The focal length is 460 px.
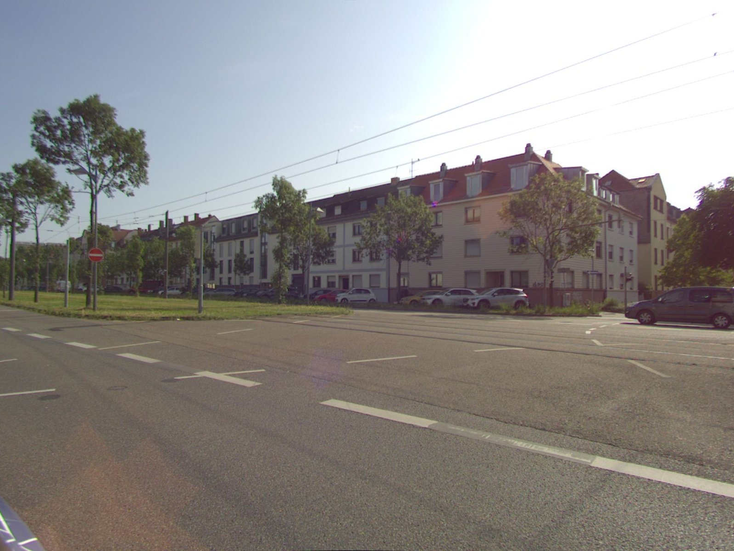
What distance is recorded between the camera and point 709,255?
3139cm

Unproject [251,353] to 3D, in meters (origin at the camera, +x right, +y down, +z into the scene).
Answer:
(-2.91, 1.90, 11.37)

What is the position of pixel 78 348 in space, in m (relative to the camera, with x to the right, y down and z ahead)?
(-8.59, 2.10, 13.37)

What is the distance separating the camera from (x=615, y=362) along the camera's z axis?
919 centimetres

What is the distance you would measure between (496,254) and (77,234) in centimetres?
3670

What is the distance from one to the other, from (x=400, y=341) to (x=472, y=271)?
31.1 metres

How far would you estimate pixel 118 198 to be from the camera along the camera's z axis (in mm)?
22188

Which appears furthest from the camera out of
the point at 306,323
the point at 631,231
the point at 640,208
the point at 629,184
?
the point at 629,184

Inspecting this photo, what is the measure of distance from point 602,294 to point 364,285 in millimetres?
24416

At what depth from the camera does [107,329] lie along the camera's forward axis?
17843 millimetres

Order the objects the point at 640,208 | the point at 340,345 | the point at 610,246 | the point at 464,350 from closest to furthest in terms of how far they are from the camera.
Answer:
1. the point at 464,350
2. the point at 340,345
3. the point at 610,246
4. the point at 640,208

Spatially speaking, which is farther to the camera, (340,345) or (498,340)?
(498,340)

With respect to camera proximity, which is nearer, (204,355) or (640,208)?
(204,355)

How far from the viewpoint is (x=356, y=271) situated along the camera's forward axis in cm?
5403

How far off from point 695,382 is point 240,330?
1407 cm

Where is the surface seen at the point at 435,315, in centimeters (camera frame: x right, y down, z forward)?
(461, 266, 3124)

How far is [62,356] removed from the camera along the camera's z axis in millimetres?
11663

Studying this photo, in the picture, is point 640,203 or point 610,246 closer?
point 610,246

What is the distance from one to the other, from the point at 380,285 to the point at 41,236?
31.7m

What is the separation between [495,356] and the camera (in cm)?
1035

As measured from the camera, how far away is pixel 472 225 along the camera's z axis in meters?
43.9

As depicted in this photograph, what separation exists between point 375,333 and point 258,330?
502 cm

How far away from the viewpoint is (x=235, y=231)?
7496 cm
